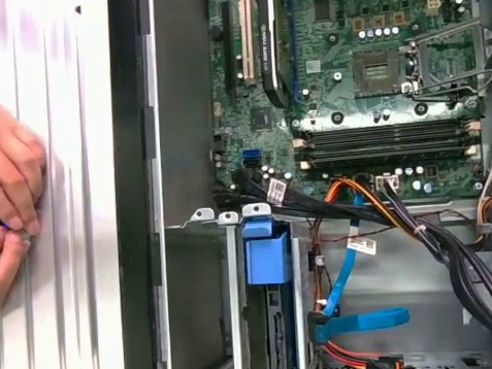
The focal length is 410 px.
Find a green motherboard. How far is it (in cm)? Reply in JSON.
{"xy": [342, 81], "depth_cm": 37.9}
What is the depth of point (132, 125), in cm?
24.1
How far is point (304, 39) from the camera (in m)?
0.39
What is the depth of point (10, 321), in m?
0.46
